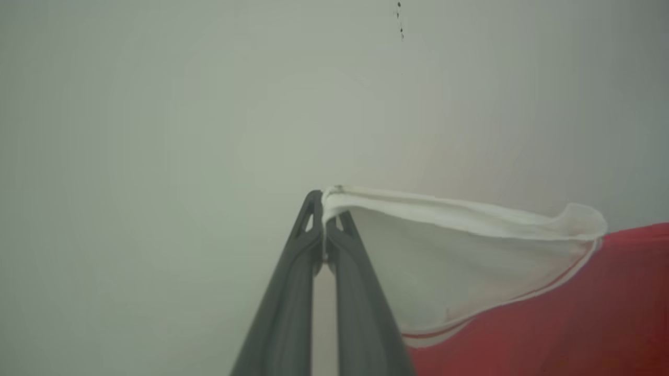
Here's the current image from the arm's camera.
Q1. Camera-to-spot at <539, 96> range (inches)? Leave out the unit.
A1. 13.3

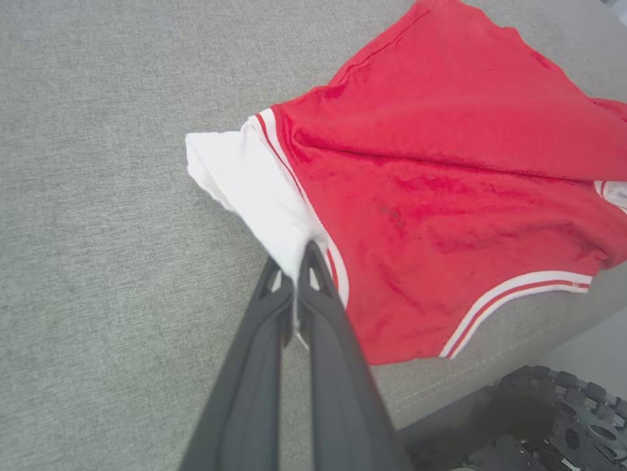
Q2. Camera-to-spot at <548, 216> range (inches)? Leave out the unit.
A2. 9.7

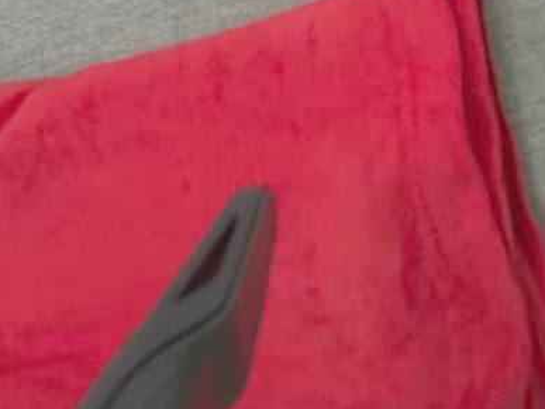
Q3. Camera-to-spot at <307, 65> range (inches)? Leave out the unit.
A3. 6.1

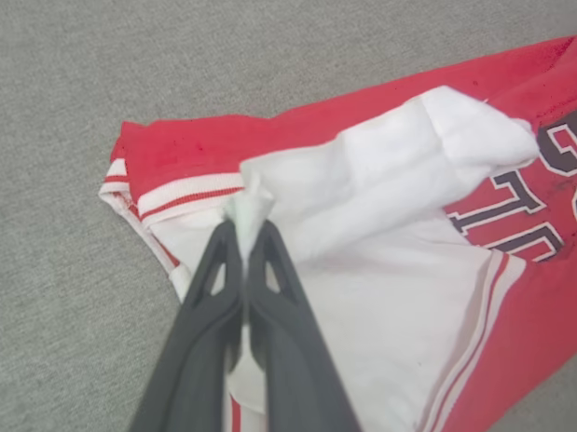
Q4. Camera-to-spot at <535, 415> range (inches)? Leave out the unit.
A4. 9.2

